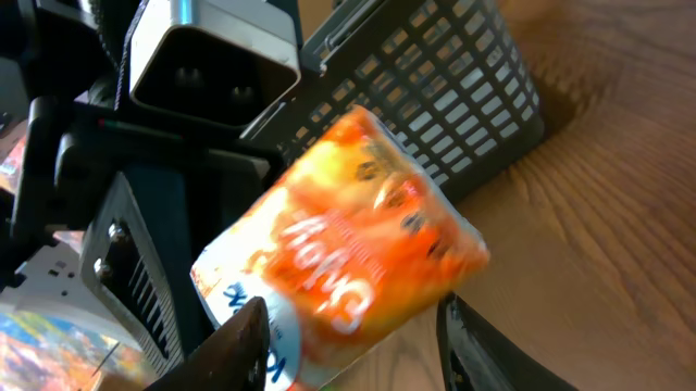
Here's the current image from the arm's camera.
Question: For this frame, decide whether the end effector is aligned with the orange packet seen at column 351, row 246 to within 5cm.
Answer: Yes.

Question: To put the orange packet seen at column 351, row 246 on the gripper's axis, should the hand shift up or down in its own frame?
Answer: Up.

